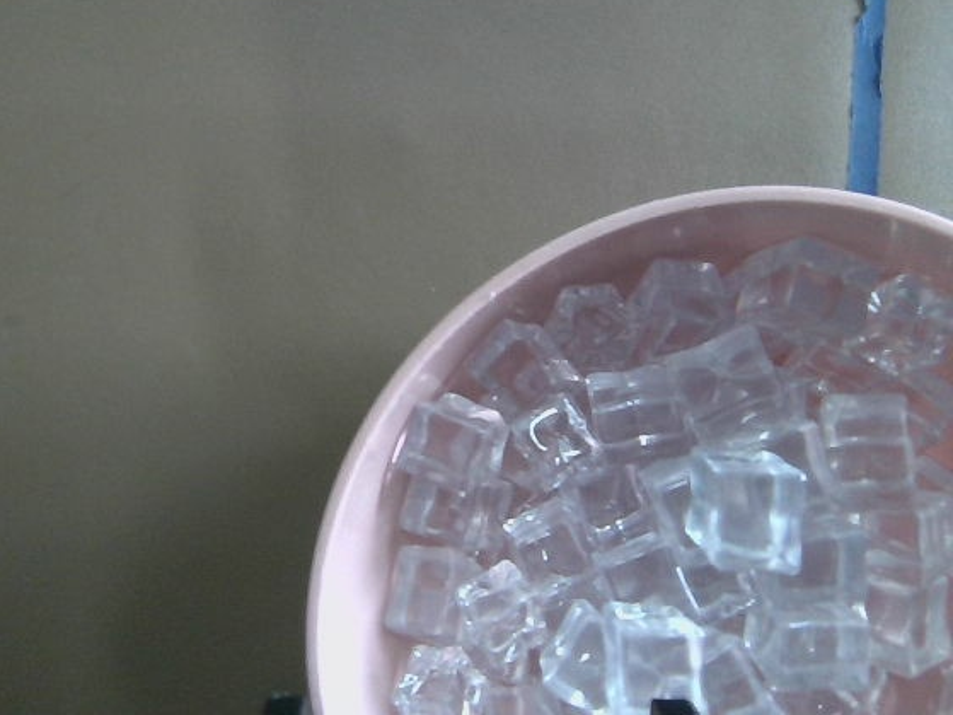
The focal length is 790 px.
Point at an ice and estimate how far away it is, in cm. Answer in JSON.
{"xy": [745, 509], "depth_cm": 18.9}
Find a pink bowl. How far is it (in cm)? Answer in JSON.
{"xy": [723, 224], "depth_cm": 19.1}
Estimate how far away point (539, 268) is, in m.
0.176
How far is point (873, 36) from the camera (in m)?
0.267
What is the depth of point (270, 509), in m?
0.278
